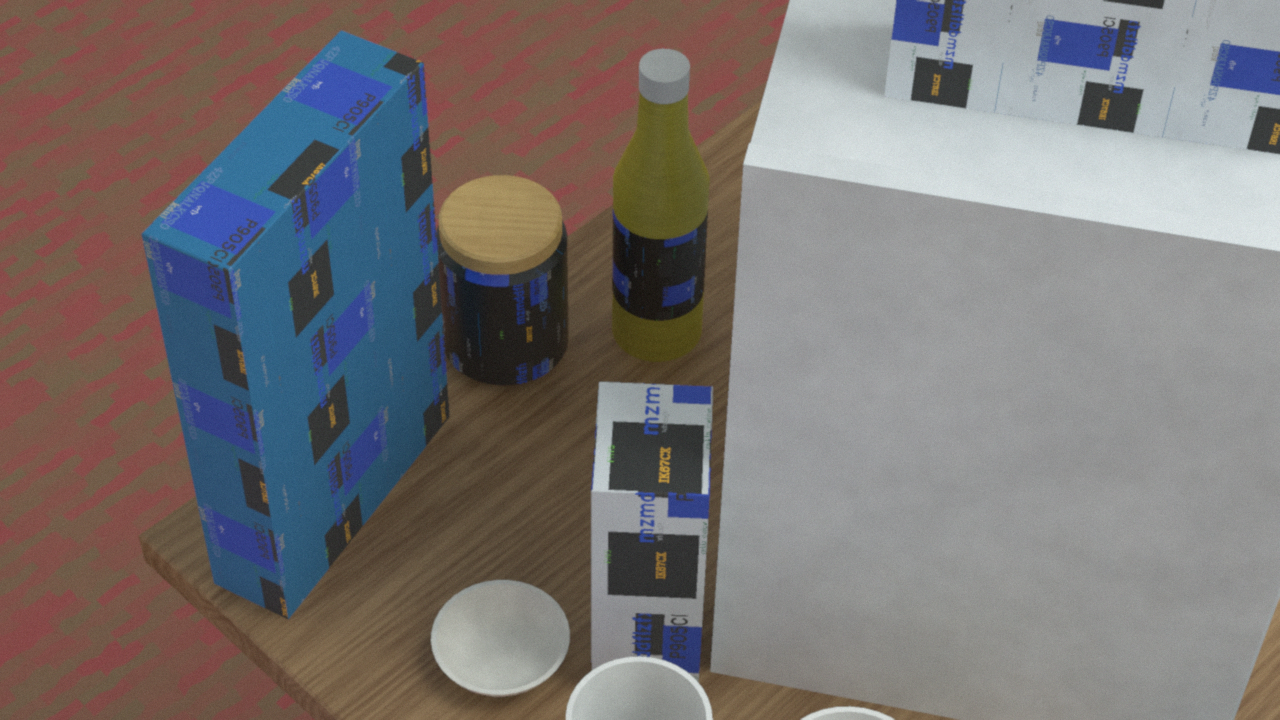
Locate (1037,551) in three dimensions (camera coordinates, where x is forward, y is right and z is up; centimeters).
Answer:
(122.2, 20.9, -10.0)

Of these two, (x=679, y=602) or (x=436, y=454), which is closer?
(x=679, y=602)

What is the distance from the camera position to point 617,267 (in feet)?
4.879

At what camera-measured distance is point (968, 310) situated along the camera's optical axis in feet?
3.610

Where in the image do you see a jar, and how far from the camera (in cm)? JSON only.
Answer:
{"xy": [503, 280], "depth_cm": 143.8}

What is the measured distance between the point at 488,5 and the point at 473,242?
1800 millimetres

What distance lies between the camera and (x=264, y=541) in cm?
133.8

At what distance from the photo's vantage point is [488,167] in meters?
2.972

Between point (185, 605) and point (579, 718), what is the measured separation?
4.466ft

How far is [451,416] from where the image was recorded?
1497 millimetres

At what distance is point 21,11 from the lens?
3161 mm

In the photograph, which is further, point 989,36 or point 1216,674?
point 1216,674

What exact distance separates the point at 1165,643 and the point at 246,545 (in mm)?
523

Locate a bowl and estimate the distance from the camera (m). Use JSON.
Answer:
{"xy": [500, 637], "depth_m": 1.379}

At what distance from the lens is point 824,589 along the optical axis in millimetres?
1286

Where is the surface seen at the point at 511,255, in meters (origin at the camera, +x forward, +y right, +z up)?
(1.428, -0.079, 0.064)

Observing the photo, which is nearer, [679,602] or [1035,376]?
[1035,376]

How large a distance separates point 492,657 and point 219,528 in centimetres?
17.6

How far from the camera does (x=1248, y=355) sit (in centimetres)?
108.2
